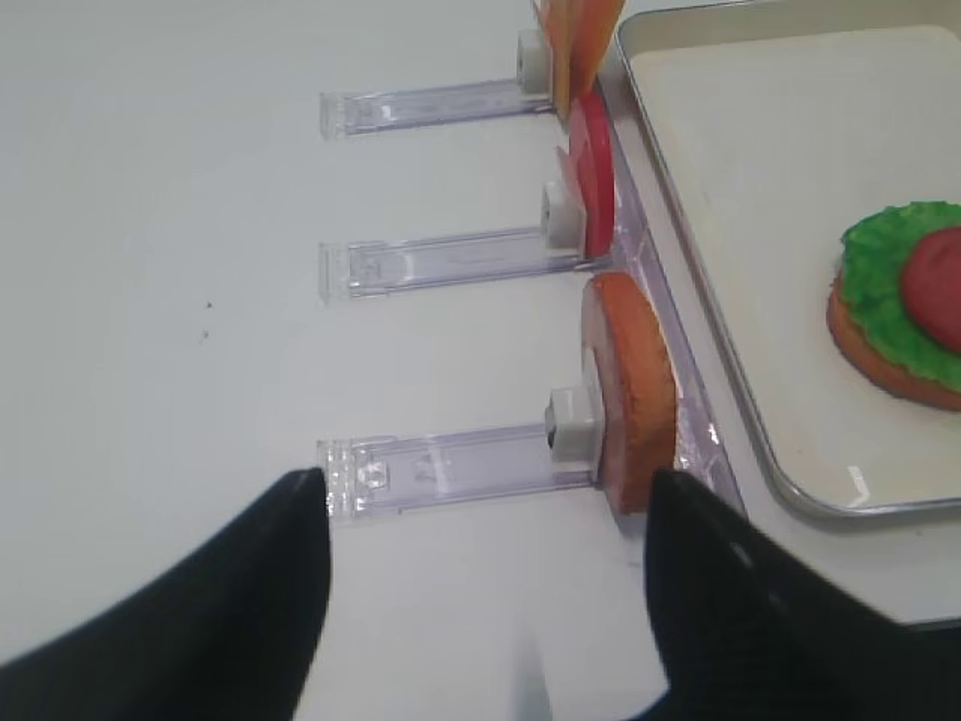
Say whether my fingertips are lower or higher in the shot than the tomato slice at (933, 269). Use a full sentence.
In the shot, the fingertips appear lower than the tomato slice at (933, 269).
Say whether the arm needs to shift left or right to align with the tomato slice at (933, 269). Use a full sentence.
Relative to the end effector, the tomato slice at (933, 269) falls on the right.
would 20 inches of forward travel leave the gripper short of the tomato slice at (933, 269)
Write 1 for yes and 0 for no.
0
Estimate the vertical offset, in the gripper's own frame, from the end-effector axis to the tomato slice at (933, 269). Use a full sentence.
In the tool frame, the vertical correction needed to align with the tomato slice at (933, 269) is 1.3 inches down.
